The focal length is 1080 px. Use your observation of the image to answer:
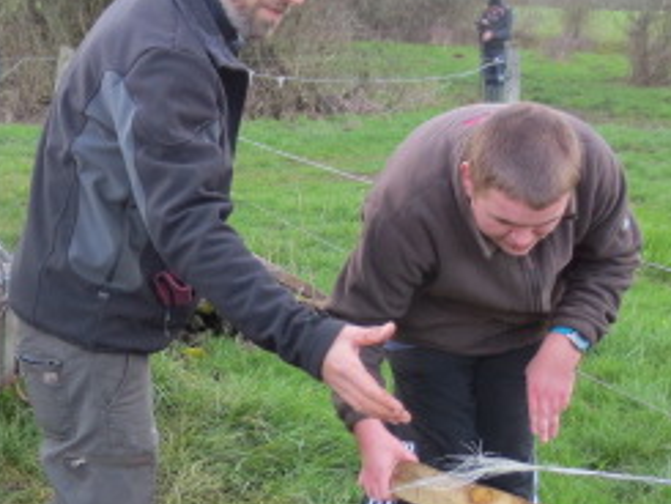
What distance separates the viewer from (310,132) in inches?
601

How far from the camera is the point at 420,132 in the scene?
287 centimetres

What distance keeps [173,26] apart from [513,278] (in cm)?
109

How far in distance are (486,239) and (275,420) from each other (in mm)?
2237

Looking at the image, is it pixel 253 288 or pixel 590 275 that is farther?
pixel 590 275

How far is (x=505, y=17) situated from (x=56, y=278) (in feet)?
68.6

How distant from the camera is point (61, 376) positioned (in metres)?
2.45

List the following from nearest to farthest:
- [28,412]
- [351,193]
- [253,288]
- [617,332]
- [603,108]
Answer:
1. [253,288]
2. [28,412]
3. [617,332]
4. [351,193]
5. [603,108]

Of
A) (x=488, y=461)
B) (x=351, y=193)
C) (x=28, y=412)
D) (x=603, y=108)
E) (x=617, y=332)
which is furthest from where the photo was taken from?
(x=603, y=108)

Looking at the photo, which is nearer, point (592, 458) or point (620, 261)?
point (620, 261)

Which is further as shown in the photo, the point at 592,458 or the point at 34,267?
the point at 592,458

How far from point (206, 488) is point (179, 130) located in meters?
2.28

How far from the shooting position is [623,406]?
211 inches

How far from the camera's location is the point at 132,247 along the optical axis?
2.35 meters

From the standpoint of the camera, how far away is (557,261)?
2876 mm

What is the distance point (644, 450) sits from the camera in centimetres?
486

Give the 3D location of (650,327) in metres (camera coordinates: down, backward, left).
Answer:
(0.44, -6.62, -1.75)

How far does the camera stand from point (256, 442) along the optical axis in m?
4.58

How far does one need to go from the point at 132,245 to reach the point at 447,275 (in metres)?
0.84

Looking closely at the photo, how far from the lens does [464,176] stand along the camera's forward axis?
2.64 m

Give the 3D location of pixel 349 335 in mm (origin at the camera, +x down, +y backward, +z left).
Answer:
(163, -2141, -22)

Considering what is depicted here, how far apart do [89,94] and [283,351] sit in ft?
2.31

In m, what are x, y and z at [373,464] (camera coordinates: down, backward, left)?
(0.46, -2.37, -0.08)
